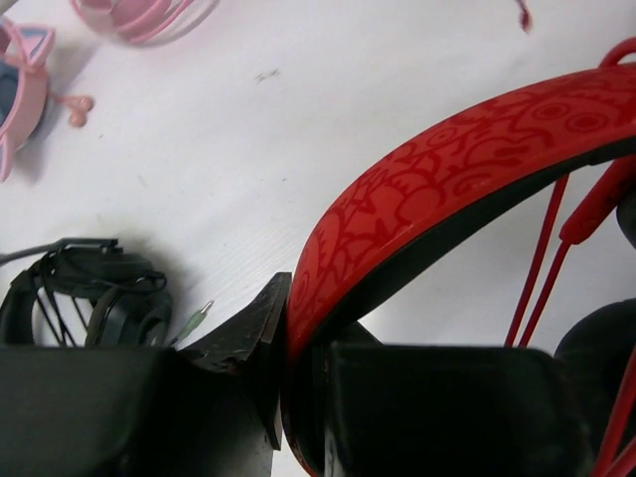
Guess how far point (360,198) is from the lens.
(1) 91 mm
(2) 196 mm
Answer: (1)
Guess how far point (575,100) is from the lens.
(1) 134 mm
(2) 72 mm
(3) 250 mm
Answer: (2)
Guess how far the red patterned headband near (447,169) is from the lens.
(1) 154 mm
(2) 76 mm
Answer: (2)
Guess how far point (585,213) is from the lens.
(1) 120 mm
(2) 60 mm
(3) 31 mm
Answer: (1)
